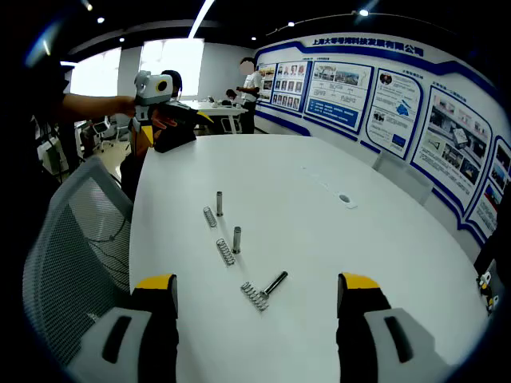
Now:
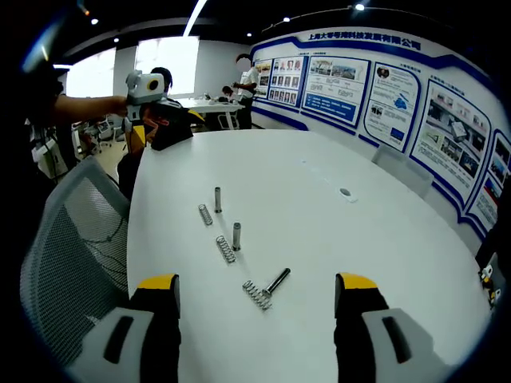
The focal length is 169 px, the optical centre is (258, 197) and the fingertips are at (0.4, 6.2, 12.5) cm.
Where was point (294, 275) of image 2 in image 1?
[291, 278]
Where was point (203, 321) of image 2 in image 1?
[201, 320]
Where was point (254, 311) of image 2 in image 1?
[251, 312]
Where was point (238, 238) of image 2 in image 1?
[238, 241]
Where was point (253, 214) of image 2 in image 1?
[253, 217]
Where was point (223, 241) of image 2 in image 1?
[223, 244]
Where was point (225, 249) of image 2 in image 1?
[225, 251]
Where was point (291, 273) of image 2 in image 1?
[288, 276]
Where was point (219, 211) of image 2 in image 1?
[221, 214]
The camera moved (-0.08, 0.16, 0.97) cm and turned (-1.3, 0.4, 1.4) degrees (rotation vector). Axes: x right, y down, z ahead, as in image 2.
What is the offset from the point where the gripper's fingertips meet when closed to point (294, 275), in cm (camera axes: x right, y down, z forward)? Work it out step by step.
Same point in image 1: (291, 278)
Lens distortion: small
Corrected for the turn = (291, 278) rotated by (1.3, -0.4, -1.4) degrees = (291, 272)
Parallax in x = 291 - 294 = -3 px, too small to triangulate
Depth ≈ 24.9 cm
Right of the camera ≈ 5.8 cm
Down from the camera ≈ 12.8 cm
From the fingertips = (right, down, depth) - fingertips = (5.8, 12.8, 24.9) - (0.4, 6.2, 12.5) = (5.4, 6.6, 12.4) cm
Is that point where the fingertips would close? no
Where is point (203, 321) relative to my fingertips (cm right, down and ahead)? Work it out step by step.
Same point in image 1: (201, 320)
Lens distortion: too large to triangulate
Depth ≈ 17.0 cm
Right of the camera ≈ -7.3 cm
Down from the camera ≈ 16.4 cm
From the fingertips = (right, down, depth) - fingertips = (-7.3, 16.4, 17.0) - (0.4, 6.2, 12.5) = (-7.7, 10.2, 4.5) cm
Is that point where the fingertips would close? no
